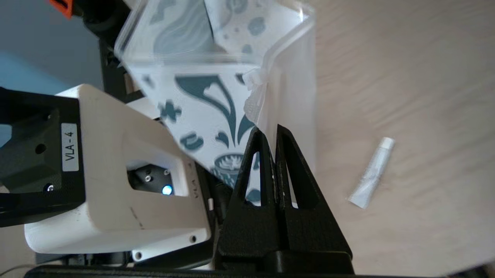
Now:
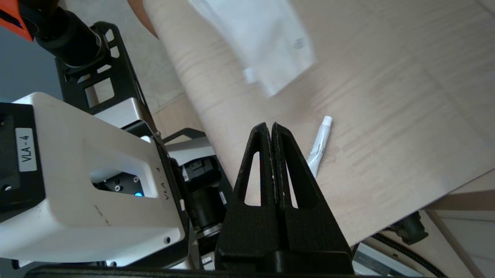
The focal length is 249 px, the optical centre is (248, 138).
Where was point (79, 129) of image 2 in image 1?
[120, 124]
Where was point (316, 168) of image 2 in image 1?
[369, 195]
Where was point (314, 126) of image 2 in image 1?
[371, 147]
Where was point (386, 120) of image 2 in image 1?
[458, 150]
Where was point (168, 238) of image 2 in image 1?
[193, 237]
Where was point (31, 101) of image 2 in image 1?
[77, 94]
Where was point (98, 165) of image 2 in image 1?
[133, 158]
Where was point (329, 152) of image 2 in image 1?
[385, 178]
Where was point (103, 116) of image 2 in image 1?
[138, 105]
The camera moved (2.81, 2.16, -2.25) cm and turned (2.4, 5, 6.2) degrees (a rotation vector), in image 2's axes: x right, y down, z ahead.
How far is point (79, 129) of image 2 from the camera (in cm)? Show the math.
Same point in image 1: (120, 124)
Lens distortion: small
Without the rotation = (120, 124) rotated by (-2.4, -5, -6.2) degrees = (91, 150)
Parallax in y = 150 - 129 = 21 px
Pixels from centre = 150 - 138 = 12 px
Depth = (focal length × move down - pixels from centre × move ahead) / parallax = (249 × 2.16 - 12 × (-2.25)) / 21 = (537.84 - (-27)) / 21 = 564.84 / 21 = 26.9 cm
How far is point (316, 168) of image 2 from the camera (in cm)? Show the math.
Same point in image 1: (369, 195)
Lens distortion: small
Without the rotation = (369, 195) rotated by (-2.4, -5, -6.2) degrees = (350, 192)
Parallax in x = 350 - 316 = 34 px
Pixels from centre = 350 - 248 = 102 px
Depth = (focal length × move right - pixels from centre × move ahead) / parallax = (249 × 2.81 - 102 × (-2.25)) / 34 = (699.69 - (-229.5)) / 34 = 929.19 / 34 = 27.3 cm
